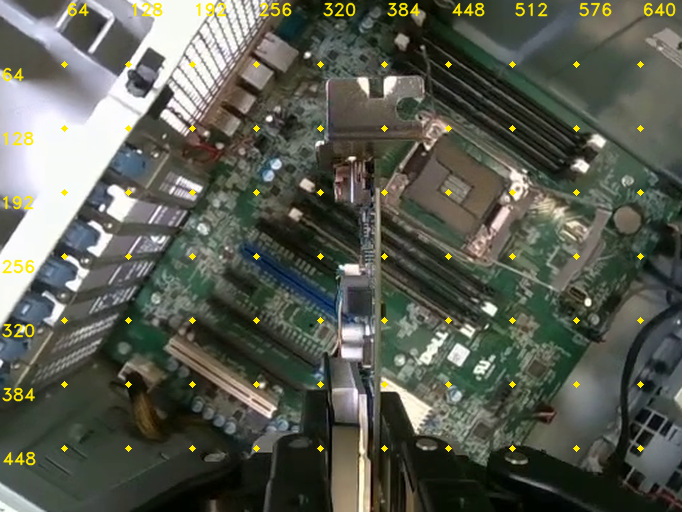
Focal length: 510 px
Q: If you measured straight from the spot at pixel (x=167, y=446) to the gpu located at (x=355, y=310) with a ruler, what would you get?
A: They're about 21.6 centimeters apart.
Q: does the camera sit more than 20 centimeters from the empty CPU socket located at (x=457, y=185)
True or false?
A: true
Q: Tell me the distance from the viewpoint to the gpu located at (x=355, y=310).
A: Roughly 15.0 centimeters.
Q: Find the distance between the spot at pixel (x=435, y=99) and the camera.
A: Roughly 35.4 centimeters.
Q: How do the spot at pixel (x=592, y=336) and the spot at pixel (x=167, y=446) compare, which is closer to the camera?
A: Looks like the spot at pixel (x=167, y=446).
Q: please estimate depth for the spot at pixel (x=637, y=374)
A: I'd estimate 38.1 centimeters.
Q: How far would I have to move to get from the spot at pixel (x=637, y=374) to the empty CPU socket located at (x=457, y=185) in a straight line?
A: Close to 19.3 centimeters.
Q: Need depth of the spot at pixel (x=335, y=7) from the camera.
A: Around 34.9 centimeters.
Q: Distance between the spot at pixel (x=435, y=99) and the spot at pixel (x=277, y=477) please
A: Best guess: 31.2 centimeters.
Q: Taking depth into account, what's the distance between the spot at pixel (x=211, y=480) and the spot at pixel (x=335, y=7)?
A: About 33.4 centimeters.
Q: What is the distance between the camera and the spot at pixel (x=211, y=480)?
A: I'd say 9.2 centimeters.
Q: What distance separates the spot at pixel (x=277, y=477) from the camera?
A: It's roughly 9.1 centimeters from the lens.
